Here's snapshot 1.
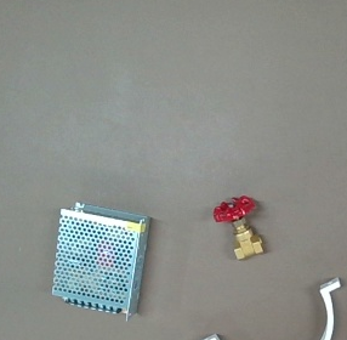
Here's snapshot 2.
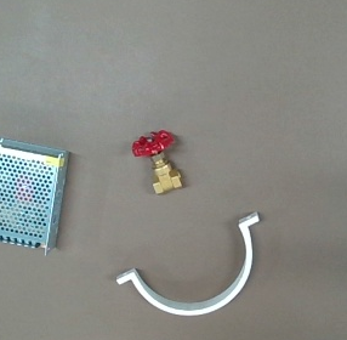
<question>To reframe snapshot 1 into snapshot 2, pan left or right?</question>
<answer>right</answer>
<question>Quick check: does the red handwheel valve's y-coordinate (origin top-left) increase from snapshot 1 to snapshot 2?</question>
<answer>no</answer>
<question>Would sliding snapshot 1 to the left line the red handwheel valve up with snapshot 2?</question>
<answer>yes</answer>
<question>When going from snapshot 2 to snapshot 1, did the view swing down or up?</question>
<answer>up</answer>
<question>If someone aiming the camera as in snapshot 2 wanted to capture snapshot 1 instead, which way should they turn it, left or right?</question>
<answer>left</answer>
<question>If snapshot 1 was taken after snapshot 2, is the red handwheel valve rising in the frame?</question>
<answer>no</answer>
